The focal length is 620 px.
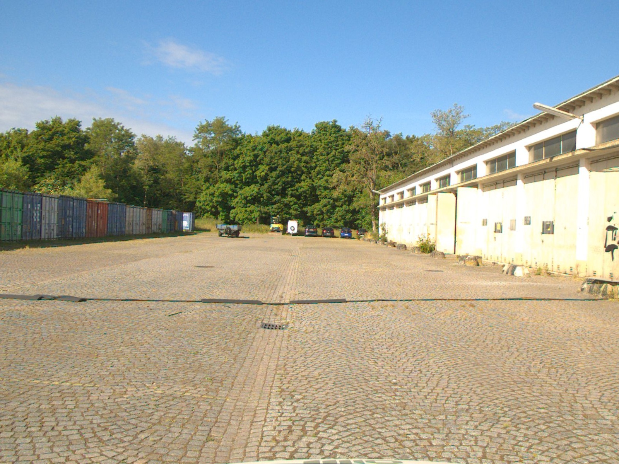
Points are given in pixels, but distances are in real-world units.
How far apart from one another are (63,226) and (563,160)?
29414 mm

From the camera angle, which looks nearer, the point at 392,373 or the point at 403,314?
the point at 392,373

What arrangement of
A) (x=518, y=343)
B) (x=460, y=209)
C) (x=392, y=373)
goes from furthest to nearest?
(x=460, y=209) > (x=518, y=343) > (x=392, y=373)

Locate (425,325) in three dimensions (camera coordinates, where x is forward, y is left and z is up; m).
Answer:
(10.06, -1.87, -1.44)

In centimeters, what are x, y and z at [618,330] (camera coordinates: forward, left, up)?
(956, -476, -145)

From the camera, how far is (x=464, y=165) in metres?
35.3

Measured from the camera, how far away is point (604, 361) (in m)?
7.27

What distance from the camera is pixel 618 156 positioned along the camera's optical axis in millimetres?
18181

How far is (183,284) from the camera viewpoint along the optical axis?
1574 cm

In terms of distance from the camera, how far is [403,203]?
57086 mm

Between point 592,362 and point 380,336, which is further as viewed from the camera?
point 380,336

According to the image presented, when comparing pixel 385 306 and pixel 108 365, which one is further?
pixel 385 306

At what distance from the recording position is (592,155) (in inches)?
774

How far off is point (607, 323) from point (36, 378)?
8715 mm

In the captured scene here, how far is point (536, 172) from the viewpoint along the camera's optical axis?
81.6ft

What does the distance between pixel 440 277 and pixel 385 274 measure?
1910 millimetres

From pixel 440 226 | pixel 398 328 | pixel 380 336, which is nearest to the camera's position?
pixel 380 336

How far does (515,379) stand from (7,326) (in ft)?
23.0

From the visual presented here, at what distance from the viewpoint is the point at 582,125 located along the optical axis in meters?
20.4

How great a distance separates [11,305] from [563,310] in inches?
401

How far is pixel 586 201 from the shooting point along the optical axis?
66.1ft

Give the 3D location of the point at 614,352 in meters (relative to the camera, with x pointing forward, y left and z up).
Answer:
(7.78, -3.82, -1.44)

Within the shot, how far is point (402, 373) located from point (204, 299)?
6977 millimetres
